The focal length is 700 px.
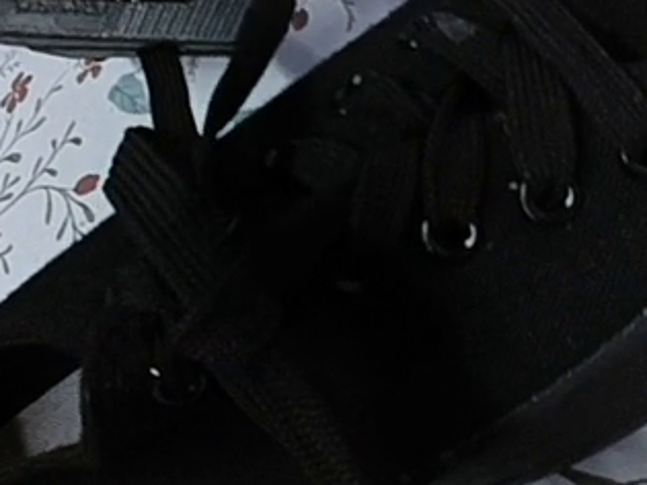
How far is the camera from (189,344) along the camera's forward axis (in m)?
0.088

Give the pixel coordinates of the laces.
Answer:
(551,95)

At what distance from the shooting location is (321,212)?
0.336 ft

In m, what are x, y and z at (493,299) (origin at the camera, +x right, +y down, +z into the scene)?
(0.025, 0.008, 0.100)

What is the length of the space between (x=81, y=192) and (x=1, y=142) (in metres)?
0.067

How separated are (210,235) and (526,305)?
4.6 centimetres

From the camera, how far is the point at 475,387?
99mm

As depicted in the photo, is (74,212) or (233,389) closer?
(233,389)

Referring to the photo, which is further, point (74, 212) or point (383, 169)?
point (74, 212)

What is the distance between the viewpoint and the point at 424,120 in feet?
0.341

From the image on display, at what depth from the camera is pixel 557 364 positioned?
0.313 ft

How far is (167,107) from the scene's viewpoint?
145 mm

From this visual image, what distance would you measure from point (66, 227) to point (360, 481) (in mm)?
155

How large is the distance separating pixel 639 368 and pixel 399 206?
4.3 cm

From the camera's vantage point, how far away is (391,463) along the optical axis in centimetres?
9.2

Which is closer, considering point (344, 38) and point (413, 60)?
point (413, 60)

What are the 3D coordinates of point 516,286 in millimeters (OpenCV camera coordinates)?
(28, 7, 100)

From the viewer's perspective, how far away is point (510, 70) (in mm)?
101
